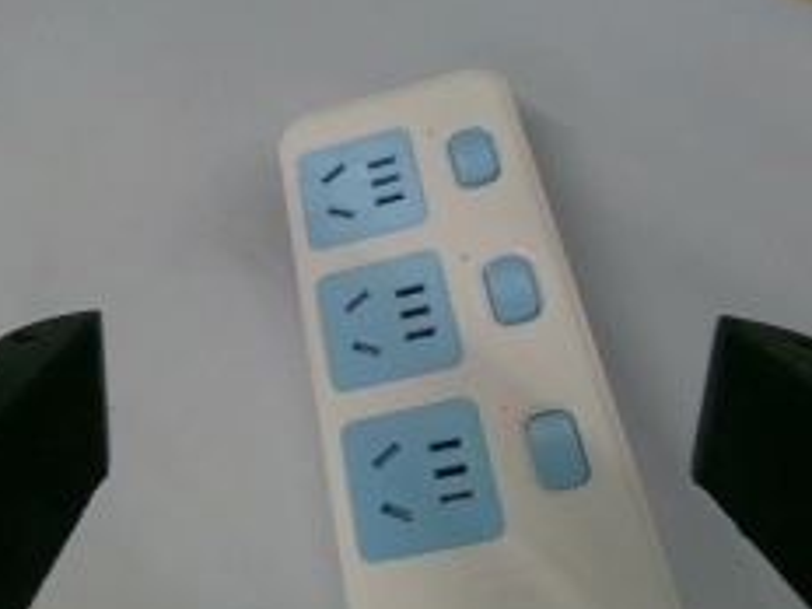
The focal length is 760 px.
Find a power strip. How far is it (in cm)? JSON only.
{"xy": [502, 565], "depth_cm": 16.8}
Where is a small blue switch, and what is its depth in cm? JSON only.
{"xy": [554, 442], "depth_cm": 17.6}
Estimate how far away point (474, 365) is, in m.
0.188
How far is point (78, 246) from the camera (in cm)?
27.0
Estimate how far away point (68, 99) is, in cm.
30.2
